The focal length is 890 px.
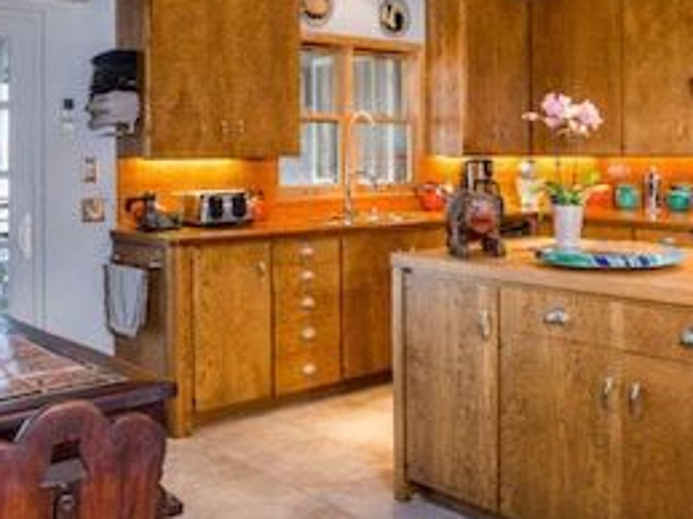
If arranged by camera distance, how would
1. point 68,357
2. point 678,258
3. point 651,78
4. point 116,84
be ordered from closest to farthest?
point 68,357 < point 678,258 < point 116,84 < point 651,78

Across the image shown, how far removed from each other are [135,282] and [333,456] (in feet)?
4.32

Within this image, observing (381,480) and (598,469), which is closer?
(598,469)

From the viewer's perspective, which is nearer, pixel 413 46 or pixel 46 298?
pixel 46 298

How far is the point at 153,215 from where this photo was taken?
15.7 feet

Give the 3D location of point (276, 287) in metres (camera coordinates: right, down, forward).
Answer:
(-0.34, 0.13, 4.75)

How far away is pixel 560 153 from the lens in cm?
608

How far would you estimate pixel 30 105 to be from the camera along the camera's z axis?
15.2 ft

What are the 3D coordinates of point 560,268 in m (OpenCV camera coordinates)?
(0.72, 0.03, 2.93)

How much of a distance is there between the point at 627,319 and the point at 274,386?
2.53m

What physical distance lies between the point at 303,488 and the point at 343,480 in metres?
0.17

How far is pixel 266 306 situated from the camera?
4725 millimetres

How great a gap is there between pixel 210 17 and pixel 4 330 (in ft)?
7.73

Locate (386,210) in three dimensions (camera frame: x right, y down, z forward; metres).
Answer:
(0.28, -0.34, 5.92)

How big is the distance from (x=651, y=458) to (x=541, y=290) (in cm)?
62

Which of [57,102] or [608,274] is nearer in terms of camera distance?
[608,274]

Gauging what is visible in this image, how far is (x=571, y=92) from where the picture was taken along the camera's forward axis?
5.86 m

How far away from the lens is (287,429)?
4564mm

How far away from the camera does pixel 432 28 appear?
19.6ft

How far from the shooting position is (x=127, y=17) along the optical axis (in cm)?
467

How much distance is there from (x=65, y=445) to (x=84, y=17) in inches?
133

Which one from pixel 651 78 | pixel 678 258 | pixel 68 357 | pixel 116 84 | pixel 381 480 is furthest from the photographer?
pixel 651 78

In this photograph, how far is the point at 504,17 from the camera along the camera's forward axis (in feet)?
19.5
